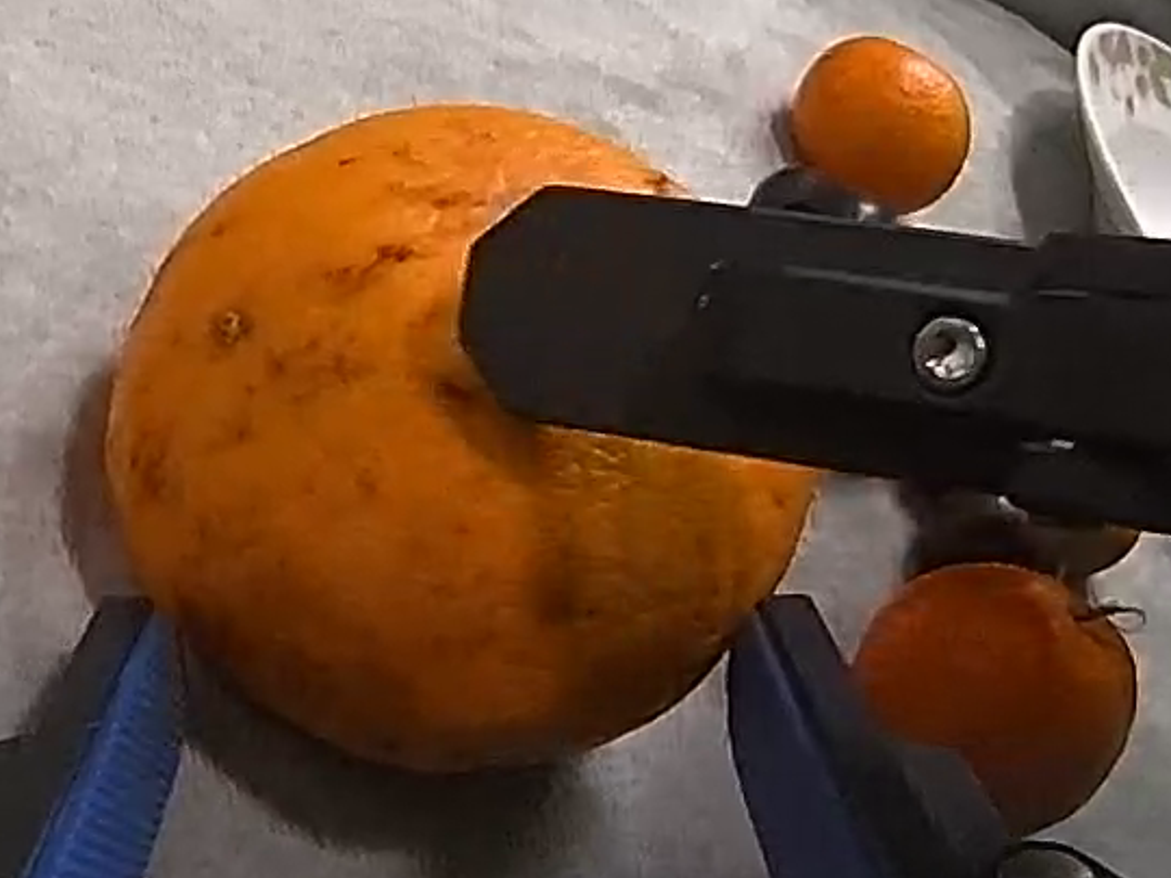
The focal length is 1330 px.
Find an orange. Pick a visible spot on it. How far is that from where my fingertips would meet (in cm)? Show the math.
Where the fingertips would meet: at (453, 629), depth ≈ 13.1 cm
Orange: at (430, 579), depth ≈ 10.9 cm
Forward = object depth - fingertip depth = 10.9 - 13.1 = -2.2 cm
Right of the fingertips ≈ -0.2 cm
Down from the fingertips ≈ -1.0 cm
Straight-line distance = √(forward² + right² + down²) = √((-2.2)² + (-0.2)² + (-1.0)²) = 2.4 cm
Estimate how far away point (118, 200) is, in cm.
16.6
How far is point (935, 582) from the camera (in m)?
0.172
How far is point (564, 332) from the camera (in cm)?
10.5
